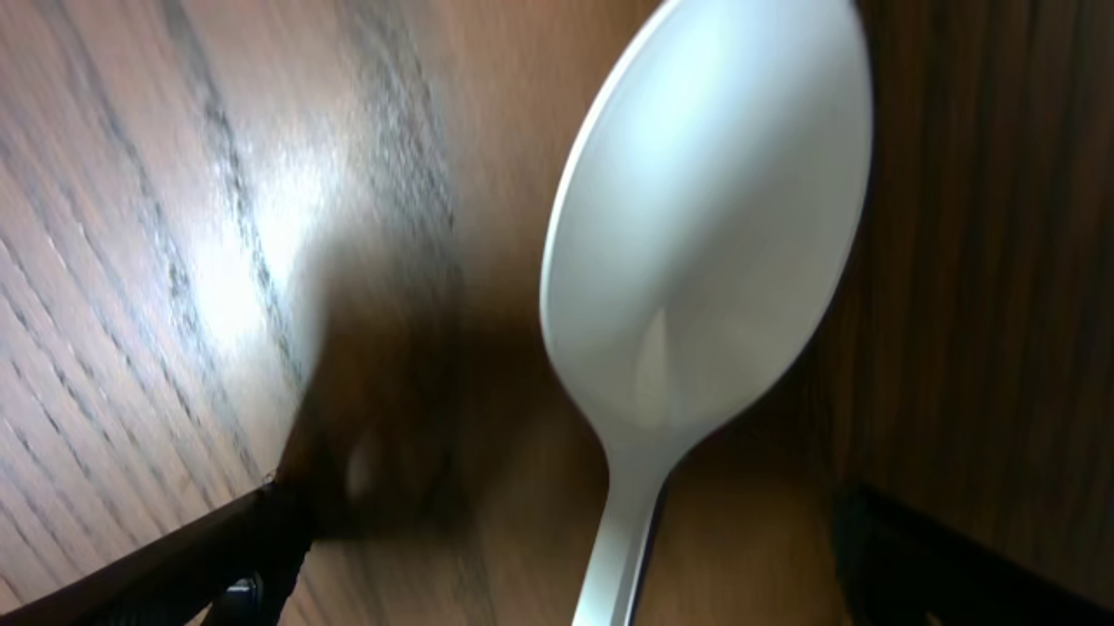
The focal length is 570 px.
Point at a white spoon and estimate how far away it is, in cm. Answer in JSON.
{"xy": [709, 202], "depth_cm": 7.1}
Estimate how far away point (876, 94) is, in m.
0.07
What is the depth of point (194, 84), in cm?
7.1
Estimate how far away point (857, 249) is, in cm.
8.3
